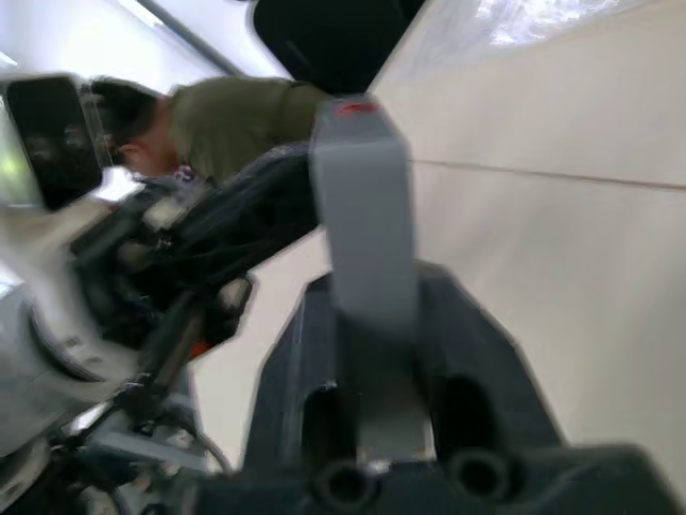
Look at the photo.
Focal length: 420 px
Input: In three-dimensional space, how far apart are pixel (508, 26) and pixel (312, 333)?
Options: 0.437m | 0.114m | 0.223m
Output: 0.437m
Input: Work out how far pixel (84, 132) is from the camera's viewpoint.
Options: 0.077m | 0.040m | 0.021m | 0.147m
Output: 0.147m
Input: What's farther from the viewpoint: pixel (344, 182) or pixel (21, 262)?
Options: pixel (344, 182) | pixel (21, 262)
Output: pixel (21, 262)
